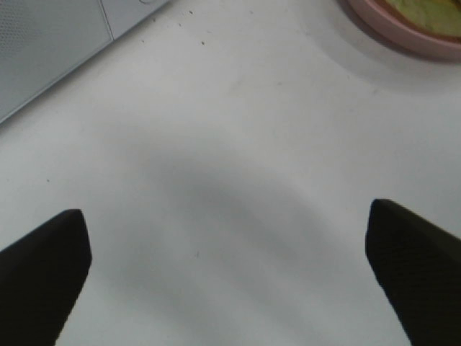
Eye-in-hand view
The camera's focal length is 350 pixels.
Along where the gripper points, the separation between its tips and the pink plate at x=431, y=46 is 20.0 centimeters.
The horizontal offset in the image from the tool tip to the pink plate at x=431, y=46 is 16.6 centimeters to the right.
